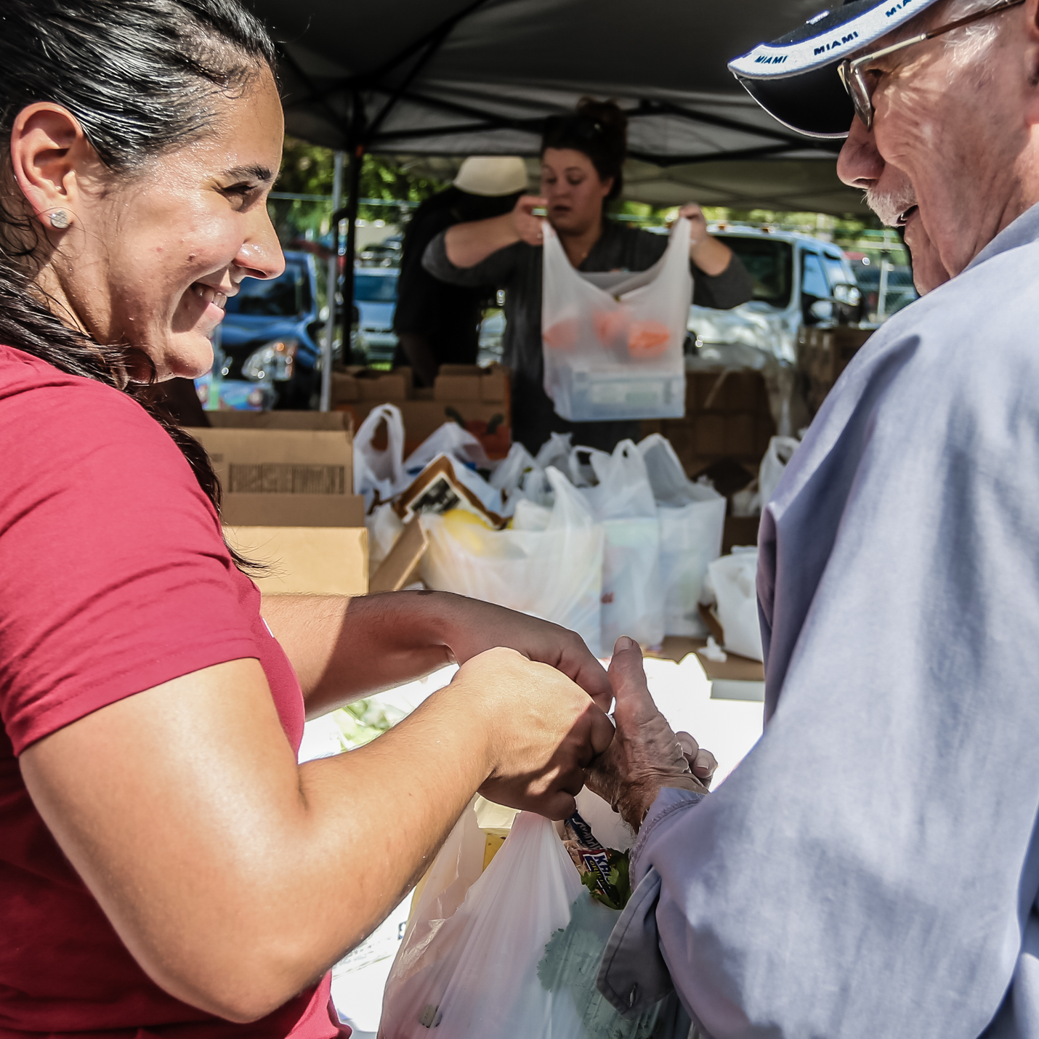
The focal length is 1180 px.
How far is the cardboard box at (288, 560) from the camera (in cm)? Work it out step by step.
Edges: (227, 542), (367, 542)
Physical span: about 35.2 cm
Apparent span = 367 - 227 = 140 px
Depth = focal length * physical span / apparent span = 1180 * 35.2 / 140 = 296.7 cm
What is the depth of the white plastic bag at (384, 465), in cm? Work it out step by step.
Edges: (374, 407), (383, 501)
Physical span: about 30.7 cm
Apparent span = sqrt((383 - 374)^2 + (501 - 407)^2) = 94 px
Depth = focal length * physical span / apparent span = 1180 * 30.7 / 94 = 385.4 cm
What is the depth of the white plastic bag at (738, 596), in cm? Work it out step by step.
Edges: (738, 547), (743, 656)
Physical span: about 32.3 cm
Apparent span = sqrt((743 - 738)^2 + (656 - 547)^2) = 109 px
Depth = focal length * physical span / apparent span = 1180 * 32.3 / 109 = 349.7 cm
